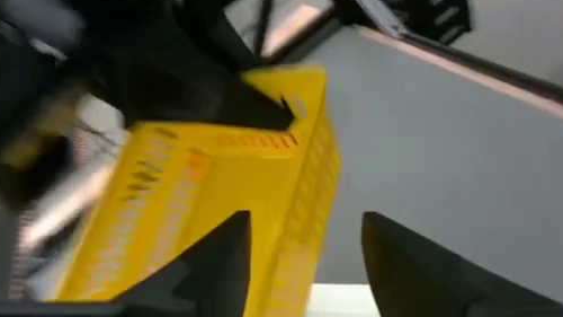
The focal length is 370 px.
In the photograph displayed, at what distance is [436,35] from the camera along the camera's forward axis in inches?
29.96

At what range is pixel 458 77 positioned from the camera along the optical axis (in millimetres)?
457

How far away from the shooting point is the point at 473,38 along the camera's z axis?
2.637 feet

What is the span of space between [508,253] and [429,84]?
0.24 meters

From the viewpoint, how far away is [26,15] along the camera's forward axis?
0.484 ft

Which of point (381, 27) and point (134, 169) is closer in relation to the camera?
point (134, 169)

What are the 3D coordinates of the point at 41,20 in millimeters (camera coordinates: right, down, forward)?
(-99, -56, 147)

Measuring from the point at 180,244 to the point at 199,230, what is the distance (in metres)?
0.01

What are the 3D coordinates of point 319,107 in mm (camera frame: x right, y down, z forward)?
(16, -22, 156)

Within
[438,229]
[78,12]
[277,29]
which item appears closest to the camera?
[78,12]

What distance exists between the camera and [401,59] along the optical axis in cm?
52.7

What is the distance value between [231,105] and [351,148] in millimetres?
327

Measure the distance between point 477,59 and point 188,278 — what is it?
1.636 feet

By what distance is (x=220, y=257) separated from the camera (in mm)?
74

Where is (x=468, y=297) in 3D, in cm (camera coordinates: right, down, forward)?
(3.1, 2.3, 5.9)

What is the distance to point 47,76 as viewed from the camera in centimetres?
12.2

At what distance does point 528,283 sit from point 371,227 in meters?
0.28

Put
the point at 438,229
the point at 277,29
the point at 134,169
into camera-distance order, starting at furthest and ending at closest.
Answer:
the point at 277,29
the point at 438,229
the point at 134,169

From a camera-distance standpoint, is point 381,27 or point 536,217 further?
point 381,27

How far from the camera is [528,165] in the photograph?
35.2 cm

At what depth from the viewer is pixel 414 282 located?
0.07 meters

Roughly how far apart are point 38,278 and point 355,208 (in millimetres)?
558

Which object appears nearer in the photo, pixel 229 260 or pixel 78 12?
pixel 229 260
